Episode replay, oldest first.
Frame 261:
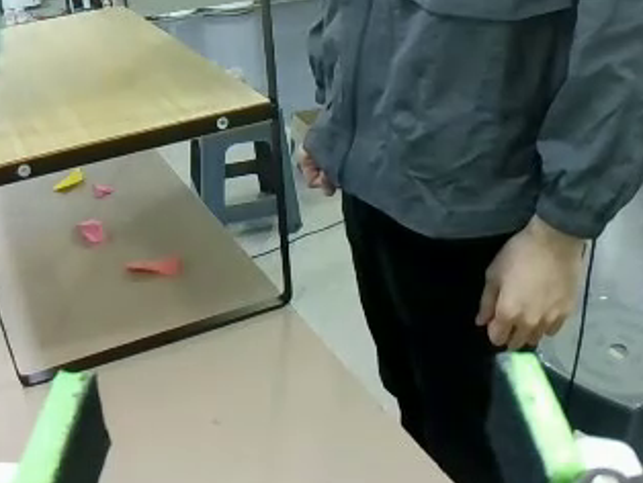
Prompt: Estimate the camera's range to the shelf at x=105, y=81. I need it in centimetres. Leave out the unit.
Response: 53.5

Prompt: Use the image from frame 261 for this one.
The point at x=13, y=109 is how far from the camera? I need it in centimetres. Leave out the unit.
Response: 48.8

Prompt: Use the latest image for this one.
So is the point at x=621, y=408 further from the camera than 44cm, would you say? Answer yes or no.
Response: yes

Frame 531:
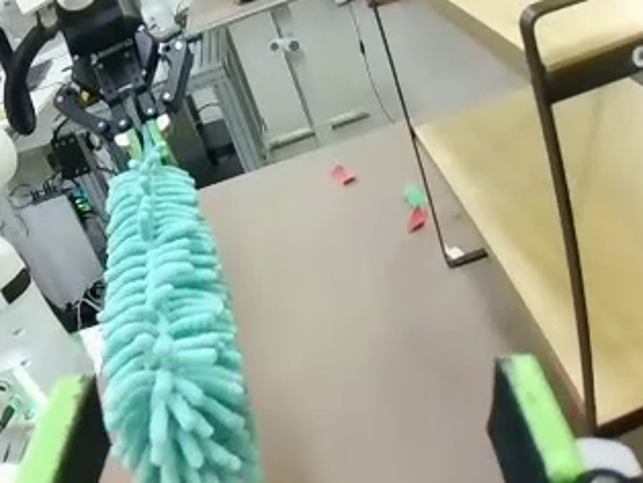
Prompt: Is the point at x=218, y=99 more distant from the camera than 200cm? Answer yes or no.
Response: yes

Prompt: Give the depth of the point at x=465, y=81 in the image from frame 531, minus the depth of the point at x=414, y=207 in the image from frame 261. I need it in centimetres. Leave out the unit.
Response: 273.9

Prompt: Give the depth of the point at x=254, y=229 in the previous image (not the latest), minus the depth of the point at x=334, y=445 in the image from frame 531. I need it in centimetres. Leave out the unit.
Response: 181.1

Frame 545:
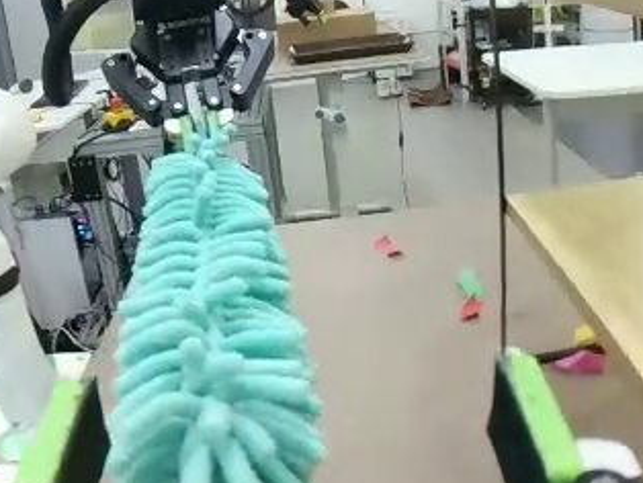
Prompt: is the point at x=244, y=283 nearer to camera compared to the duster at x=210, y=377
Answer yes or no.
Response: no

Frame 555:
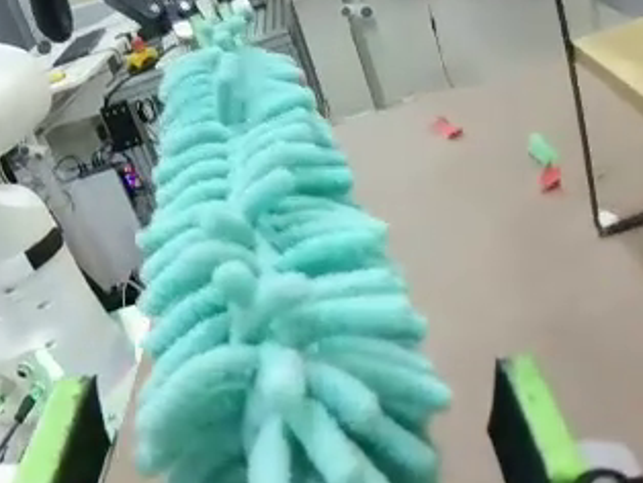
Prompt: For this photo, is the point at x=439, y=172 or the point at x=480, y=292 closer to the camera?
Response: point at x=480, y=292

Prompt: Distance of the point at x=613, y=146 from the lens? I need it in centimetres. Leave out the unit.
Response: 66.4

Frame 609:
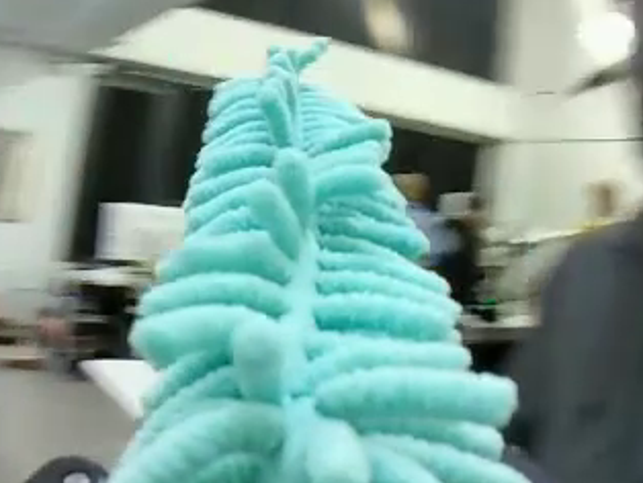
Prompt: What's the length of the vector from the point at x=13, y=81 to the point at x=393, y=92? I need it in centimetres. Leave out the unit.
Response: 361.1

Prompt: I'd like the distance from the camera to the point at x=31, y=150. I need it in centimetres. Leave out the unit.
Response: 574.7

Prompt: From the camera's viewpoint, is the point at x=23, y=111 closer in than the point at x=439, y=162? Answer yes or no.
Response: yes

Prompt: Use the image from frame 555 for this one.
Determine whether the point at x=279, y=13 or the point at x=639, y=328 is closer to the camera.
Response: point at x=639, y=328

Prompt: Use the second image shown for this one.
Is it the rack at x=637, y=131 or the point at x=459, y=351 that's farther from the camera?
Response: point at x=459, y=351

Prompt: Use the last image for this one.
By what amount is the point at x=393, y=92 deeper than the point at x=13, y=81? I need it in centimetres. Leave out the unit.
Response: 151.6

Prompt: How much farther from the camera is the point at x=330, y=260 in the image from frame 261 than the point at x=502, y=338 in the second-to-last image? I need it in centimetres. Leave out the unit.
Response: 177.4

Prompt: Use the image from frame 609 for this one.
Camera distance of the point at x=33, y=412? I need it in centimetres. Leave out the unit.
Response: 399.5

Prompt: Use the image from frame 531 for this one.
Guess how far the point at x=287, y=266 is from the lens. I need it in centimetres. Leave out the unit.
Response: 85.4

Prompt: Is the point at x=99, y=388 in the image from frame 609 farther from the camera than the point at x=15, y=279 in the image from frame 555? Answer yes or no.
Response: yes

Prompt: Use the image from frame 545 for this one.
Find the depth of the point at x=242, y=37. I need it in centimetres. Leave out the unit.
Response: 52.5

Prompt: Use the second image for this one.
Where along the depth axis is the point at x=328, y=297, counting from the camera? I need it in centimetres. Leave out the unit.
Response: 77.9

